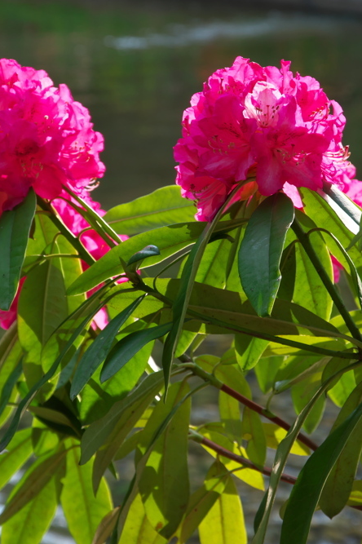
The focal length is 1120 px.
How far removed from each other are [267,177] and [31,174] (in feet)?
1.06

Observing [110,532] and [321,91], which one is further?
[110,532]

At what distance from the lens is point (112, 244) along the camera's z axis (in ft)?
4.54

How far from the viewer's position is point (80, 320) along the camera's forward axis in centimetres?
142

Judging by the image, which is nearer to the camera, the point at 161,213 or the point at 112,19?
the point at 161,213

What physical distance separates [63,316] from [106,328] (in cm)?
22

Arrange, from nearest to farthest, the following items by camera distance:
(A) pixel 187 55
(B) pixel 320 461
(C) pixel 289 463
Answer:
1. (B) pixel 320 461
2. (C) pixel 289 463
3. (A) pixel 187 55

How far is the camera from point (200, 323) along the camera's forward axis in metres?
1.30

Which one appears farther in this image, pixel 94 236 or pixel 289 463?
pixel 289 463

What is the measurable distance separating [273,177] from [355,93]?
23.1 feet

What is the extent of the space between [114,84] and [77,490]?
288 inches

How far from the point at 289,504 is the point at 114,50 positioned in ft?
30.6

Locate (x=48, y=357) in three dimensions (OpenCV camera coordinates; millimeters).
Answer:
(-170, 110, 1444)

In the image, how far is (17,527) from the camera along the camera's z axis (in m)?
1.62

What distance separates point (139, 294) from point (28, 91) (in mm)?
292

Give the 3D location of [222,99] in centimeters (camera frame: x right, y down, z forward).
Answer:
(5, -19, 123)

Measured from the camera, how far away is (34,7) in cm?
1279

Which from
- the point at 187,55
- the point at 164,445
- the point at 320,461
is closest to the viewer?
the point at 320,461

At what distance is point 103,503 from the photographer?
162cm

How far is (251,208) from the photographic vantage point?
1.31 metres

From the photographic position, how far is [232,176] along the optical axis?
1.25 m

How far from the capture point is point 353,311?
1.62 meters

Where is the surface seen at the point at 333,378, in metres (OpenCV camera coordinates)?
(0.17, 0.12, 1.24)
